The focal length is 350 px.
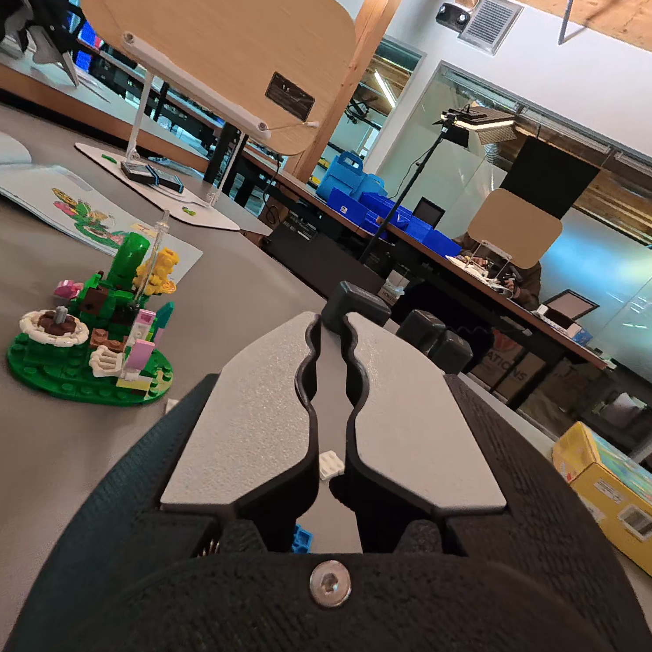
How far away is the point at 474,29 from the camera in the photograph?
3467 mm

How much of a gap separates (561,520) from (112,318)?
0.804 ft

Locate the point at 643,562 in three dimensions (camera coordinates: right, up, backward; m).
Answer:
(0.333, -0.249, -0.353)

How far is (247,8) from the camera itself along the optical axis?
1.724 ft

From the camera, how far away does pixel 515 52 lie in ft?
10.985

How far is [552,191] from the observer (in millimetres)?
1422

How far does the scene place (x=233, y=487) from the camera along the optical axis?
66 mm

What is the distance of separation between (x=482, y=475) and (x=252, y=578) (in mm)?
46

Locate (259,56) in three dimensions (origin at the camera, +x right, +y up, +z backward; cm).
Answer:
(-9.7, 39.6, -54.1)

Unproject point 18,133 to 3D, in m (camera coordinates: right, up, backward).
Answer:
(-0.384, 0.238, -0.461)

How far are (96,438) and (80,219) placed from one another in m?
0.265

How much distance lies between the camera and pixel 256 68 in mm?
543

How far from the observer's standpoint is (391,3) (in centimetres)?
261.2

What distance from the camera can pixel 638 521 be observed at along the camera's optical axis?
35.5 centimetres

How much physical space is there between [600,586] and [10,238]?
1.186ft

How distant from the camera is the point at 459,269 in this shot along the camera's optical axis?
1629mm
